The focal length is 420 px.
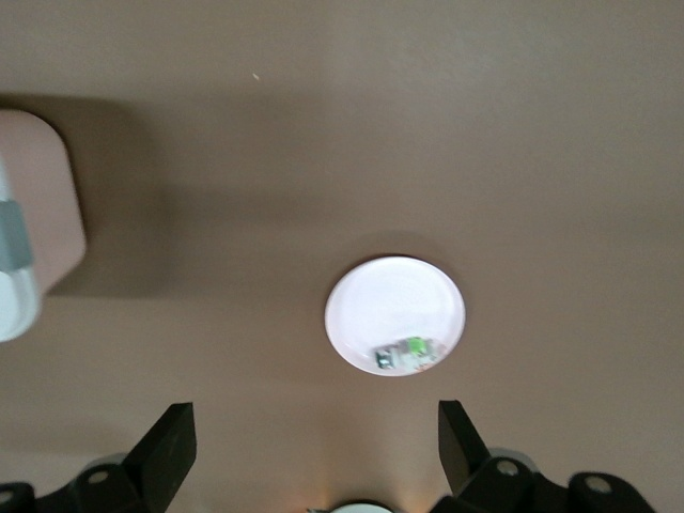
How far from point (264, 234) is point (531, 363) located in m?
0.425

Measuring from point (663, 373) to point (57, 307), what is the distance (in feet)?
2.890

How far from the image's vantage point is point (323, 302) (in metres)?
0.567

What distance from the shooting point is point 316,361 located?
605 millimetres

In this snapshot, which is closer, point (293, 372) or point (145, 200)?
point (145, 200)

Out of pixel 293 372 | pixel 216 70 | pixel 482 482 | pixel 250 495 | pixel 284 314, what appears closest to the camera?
pixel 482 482

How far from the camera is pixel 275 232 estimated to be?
0.529m

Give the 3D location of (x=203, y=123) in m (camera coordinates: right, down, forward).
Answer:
(-0.163, -0.156, 0.478)

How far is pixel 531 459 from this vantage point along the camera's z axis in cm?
67.5

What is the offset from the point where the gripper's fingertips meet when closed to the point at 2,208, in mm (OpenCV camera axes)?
(-288, -103, 195)

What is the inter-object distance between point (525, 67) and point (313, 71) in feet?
0.763

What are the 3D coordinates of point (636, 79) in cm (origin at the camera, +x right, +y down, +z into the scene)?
(32.3, -19.8, 45.3)

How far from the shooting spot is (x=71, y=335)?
594 mm

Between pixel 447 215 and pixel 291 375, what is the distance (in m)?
0.324

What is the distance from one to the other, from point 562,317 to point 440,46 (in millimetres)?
391

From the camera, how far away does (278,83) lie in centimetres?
46.0

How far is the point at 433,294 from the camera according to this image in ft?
1.820

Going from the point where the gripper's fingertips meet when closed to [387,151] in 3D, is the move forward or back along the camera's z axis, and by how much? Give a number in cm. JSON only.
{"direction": "forward", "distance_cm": 32.4}

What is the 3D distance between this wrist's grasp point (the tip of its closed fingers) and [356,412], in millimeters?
511

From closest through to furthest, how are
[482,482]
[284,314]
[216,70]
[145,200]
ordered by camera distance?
[482,482], [216,70], [145,200], [284,314]

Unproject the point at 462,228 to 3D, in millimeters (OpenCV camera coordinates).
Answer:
(149, -38, 523)

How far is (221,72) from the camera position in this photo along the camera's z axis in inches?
17.98

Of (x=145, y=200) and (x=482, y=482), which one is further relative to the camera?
(x=145, y=200)

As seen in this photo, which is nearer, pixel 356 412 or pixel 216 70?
pixel 216 70

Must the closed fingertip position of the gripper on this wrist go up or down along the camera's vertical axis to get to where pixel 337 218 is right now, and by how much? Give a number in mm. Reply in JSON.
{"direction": "up", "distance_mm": 110}

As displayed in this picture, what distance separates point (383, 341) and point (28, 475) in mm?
662

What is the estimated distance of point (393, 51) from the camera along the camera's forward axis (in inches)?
17.56
